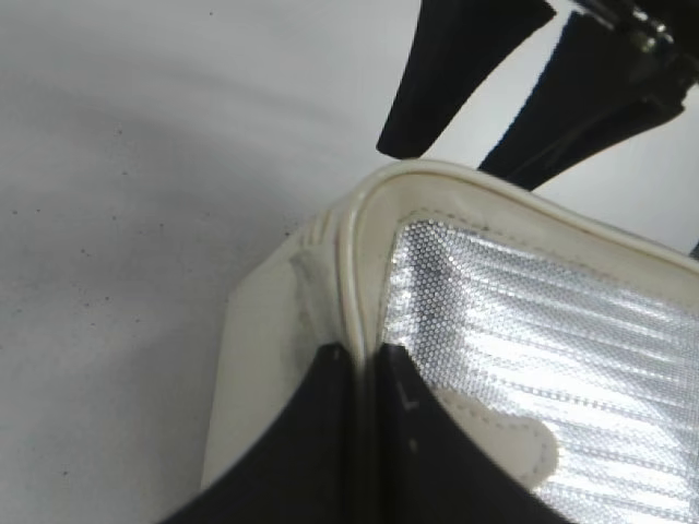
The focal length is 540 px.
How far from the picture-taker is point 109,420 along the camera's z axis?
243mm

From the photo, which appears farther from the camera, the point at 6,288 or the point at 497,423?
the point at 6,288

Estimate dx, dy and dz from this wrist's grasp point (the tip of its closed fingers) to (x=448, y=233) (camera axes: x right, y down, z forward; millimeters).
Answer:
(23, -35, 19)

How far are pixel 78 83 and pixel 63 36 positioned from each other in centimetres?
2.4

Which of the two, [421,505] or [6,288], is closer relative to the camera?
[421,505]

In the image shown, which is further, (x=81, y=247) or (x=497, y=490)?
(x=81, y=247)

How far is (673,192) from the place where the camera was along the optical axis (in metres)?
0.34

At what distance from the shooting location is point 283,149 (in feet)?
0.92

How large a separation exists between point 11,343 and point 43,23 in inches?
5.92

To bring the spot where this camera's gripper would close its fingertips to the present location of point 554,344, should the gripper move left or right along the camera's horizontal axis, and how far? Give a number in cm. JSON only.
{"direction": "right", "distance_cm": 5.5}

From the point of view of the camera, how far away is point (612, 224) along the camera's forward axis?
33.1cm

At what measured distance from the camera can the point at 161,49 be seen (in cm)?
27.1

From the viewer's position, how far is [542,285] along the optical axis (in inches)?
5.82

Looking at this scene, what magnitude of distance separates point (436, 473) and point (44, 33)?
0.906 ft

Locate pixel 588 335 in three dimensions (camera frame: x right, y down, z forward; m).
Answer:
(0.068, 0.026, 0.154)

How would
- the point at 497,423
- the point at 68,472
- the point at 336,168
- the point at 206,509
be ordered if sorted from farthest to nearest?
the point at 336,168 → the point at 68,472 → the point at 497,423 → the point at 206,509

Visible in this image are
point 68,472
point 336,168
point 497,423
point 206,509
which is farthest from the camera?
point 336,168

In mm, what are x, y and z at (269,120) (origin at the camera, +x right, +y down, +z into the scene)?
(-42, -64, 280)

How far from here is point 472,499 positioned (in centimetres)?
6.6

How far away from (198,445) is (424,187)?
0.593ft

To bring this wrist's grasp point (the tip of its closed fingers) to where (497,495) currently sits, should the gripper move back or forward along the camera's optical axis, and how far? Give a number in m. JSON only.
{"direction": "back", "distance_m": 0.053}

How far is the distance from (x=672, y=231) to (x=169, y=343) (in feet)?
1.00

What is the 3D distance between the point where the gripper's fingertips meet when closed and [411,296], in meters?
0.03

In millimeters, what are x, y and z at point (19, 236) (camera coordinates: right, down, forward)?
(-148, -3, 243)

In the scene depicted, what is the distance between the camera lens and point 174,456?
0.812ft

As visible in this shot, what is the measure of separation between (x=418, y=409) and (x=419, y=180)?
63 mm

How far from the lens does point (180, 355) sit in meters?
0.25
